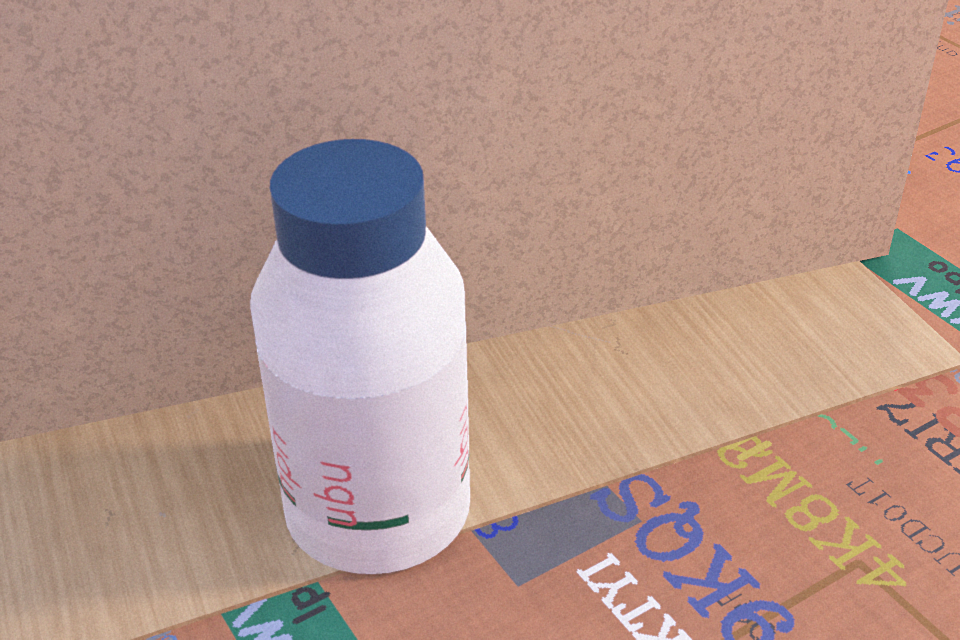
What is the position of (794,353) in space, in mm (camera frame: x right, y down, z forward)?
(85, 9, 350)

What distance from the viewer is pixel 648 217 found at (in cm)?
34.6

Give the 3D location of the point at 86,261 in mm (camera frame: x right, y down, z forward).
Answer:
(-92, -14, 303)

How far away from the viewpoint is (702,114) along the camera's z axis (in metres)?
0.330

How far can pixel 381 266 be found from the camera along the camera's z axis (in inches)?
9.78

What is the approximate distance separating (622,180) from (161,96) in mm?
120

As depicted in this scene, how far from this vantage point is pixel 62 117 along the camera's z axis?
10.97 inches

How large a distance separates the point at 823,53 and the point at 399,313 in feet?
0.477

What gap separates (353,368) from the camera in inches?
9.97

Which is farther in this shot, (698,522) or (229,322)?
(229,322)

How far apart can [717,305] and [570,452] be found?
0.073m

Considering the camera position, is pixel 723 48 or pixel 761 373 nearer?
pixel 723 48

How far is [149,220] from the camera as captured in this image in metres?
0.301

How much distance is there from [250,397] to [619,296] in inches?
4.15

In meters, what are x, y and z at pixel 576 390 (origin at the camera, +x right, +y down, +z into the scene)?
(0.025, 0.019, 0.339)

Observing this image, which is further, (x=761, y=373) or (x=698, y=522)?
(x=761, y=373)

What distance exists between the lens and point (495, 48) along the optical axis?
30.0 centimetres

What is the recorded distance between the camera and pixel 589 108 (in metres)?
0.319

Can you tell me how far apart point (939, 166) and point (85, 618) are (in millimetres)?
298

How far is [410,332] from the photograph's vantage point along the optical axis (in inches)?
10.02
